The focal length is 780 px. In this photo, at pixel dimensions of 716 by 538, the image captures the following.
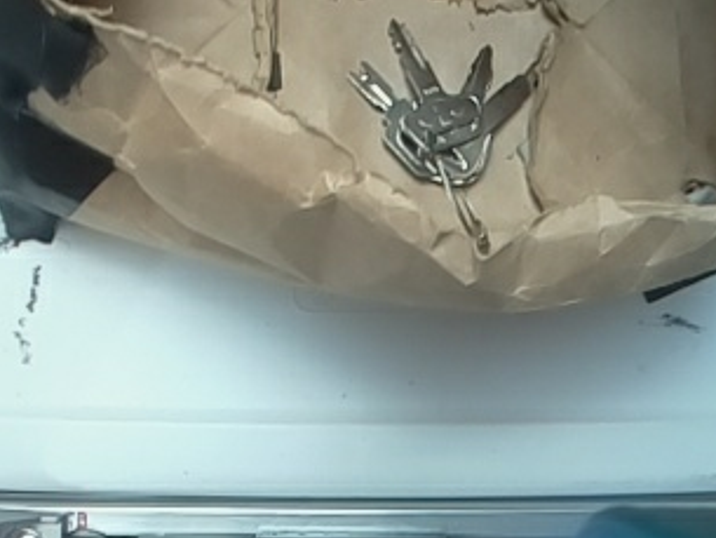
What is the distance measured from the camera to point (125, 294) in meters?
0.276

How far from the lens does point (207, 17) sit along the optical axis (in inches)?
11.29

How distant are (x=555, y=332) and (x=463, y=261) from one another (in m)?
0.132

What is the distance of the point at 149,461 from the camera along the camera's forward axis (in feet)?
0.885

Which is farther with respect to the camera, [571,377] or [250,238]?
[571,377]

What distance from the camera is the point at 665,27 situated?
0.304 metres

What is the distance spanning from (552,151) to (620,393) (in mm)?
92

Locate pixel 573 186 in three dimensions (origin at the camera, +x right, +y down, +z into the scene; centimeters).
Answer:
(7.9, -3.0, 29.7)

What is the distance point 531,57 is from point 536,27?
12 millimetres

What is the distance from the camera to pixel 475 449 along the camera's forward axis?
284 mm

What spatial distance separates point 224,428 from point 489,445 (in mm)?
96

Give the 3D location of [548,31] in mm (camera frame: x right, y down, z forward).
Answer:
(71, -88, 302)

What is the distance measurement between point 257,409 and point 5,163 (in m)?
0.124

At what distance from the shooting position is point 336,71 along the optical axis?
29.3 centimetres

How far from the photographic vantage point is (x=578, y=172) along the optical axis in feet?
0.977

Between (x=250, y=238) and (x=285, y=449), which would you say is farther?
(x=285, y=449)

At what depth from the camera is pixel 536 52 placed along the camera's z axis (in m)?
0.302

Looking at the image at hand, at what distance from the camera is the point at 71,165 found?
0.638 feet

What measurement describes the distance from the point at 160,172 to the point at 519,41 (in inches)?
6.96

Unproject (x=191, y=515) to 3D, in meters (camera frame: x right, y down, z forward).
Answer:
(-0.059, 0.089, 0.271)

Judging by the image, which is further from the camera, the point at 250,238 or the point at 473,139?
the point at 473,139
